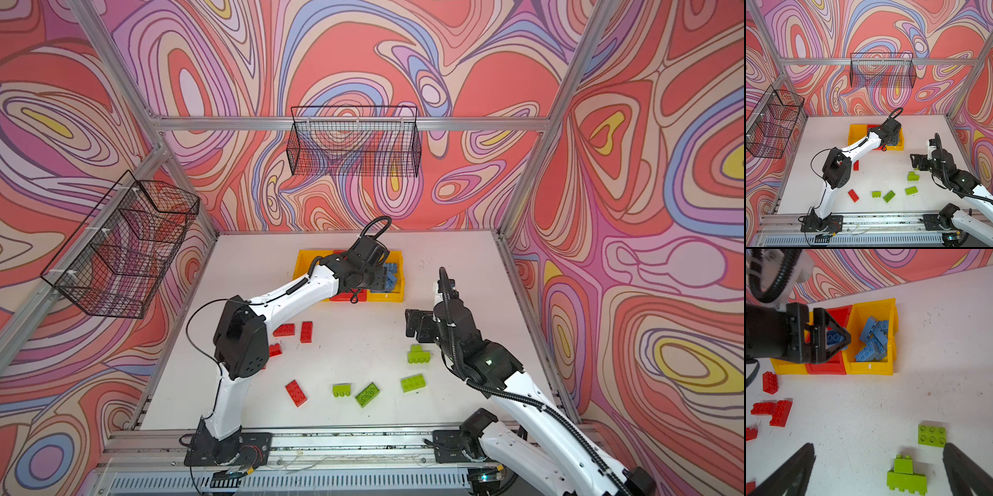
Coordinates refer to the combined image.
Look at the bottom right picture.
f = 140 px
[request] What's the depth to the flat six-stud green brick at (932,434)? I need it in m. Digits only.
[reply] 0.246
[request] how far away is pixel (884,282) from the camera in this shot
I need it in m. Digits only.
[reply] 0.526
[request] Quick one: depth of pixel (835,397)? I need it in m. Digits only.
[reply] 0.371
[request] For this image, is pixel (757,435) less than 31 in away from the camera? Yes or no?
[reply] Yes
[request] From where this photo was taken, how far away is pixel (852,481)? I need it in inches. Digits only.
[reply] 10.9
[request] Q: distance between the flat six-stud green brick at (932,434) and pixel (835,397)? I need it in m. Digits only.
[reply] 0.242
